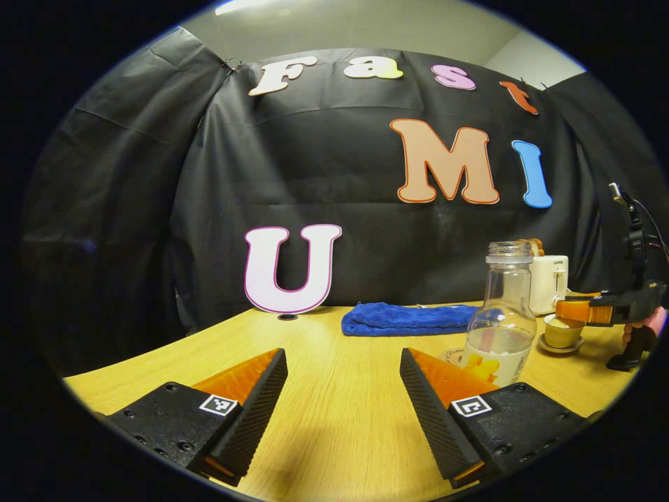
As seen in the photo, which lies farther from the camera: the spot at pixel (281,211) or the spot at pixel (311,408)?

the spot at pixel (281,211)

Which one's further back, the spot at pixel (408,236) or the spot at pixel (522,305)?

the spot at pixel (408,236)

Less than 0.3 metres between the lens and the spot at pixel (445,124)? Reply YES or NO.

NO

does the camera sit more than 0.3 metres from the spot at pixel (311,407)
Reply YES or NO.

NO

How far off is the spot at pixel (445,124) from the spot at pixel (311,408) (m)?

0.855 metres

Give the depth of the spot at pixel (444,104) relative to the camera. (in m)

0.559 metres

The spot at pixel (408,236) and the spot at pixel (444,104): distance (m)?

0.578 metres

